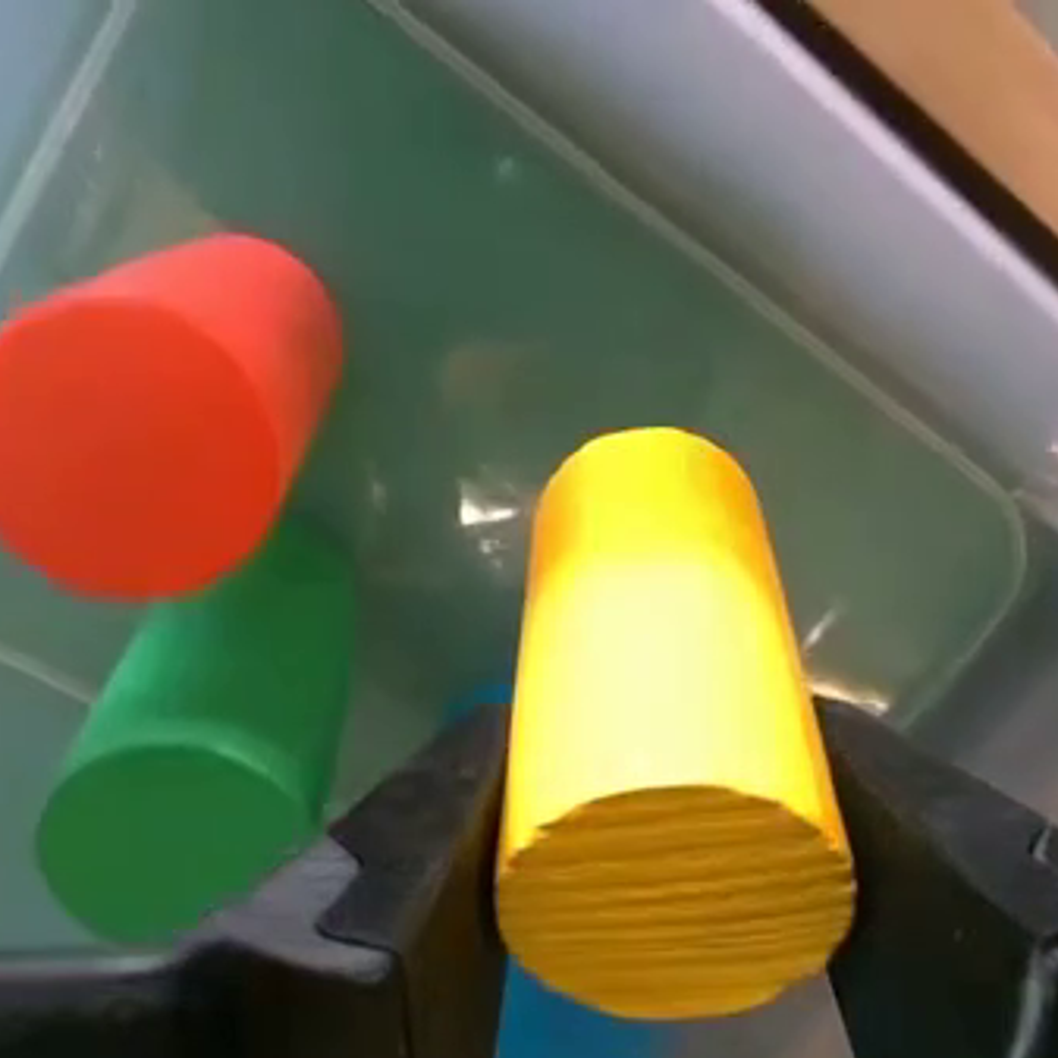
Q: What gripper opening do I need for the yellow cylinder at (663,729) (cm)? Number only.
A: 2.7
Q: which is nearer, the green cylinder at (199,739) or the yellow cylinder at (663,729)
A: yellow cylinder
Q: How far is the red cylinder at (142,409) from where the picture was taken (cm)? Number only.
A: 9.6
